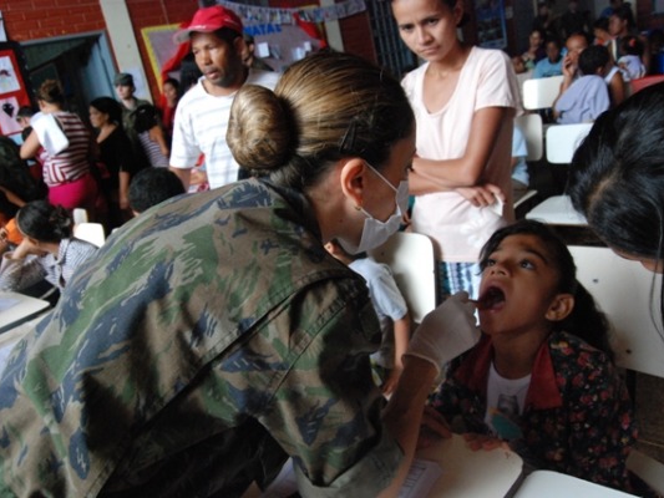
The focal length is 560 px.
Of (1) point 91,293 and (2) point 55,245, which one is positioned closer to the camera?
(1) point 91,293

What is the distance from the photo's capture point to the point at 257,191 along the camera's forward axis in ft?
2.90

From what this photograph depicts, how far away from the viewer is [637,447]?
2158 mm

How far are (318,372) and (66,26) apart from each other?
237 inches

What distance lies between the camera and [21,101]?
529 cm

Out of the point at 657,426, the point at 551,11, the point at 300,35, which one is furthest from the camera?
the point at 551,11

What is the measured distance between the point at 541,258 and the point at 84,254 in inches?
88.6

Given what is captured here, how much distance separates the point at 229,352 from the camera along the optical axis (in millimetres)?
757

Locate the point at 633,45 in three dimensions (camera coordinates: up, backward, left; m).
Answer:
(2.27, -6.26, -3.36)

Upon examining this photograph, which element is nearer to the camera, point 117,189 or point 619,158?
point 619,158

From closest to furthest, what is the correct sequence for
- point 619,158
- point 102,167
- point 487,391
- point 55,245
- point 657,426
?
point 619,158 → point 487,391 → point 657,426 → point 55,245 → point 102,167

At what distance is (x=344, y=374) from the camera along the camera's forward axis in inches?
31.3

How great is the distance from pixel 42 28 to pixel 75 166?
213 cm

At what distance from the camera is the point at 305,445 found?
30.7 inches

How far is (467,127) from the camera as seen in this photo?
1.69 m

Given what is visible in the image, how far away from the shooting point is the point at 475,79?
165 centimetres

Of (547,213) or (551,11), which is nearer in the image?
(547,213)

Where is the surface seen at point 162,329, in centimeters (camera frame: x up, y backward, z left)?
(-11, -76, 23)

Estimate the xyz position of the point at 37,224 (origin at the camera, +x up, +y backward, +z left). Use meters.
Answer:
(0.13, -2.89, 1.54)

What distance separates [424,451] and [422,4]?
1.22 meters

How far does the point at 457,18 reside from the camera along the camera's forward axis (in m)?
1.70

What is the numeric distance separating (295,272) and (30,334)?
50 centimetres

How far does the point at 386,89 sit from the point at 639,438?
6.45 ft
